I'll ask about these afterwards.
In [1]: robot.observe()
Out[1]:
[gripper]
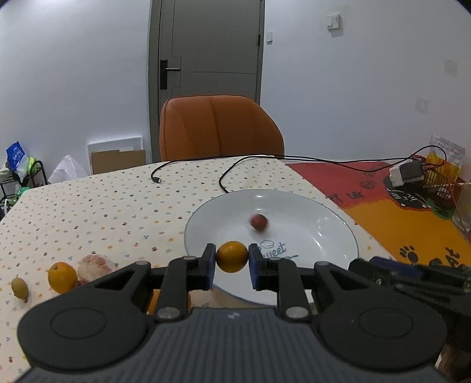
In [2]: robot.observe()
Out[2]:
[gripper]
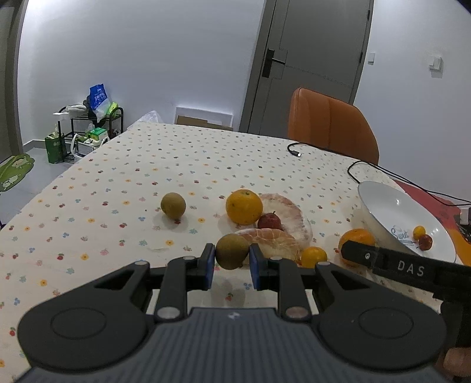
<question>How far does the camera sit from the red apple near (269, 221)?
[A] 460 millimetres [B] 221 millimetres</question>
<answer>B</answer>
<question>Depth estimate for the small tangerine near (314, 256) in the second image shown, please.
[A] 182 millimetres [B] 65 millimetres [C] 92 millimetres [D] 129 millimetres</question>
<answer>A</answer>
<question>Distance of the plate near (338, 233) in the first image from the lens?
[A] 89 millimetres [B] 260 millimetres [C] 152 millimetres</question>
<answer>B</answer>
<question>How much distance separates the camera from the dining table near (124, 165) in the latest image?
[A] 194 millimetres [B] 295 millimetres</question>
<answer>B</answer>
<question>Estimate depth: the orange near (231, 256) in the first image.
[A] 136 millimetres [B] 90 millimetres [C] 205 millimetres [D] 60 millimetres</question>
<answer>A</answer>
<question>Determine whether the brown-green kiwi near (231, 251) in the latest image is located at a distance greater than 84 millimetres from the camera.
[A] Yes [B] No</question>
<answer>A</answer>
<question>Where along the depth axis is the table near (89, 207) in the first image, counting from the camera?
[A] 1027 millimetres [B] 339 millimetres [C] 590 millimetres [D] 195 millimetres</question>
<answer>B</answer>
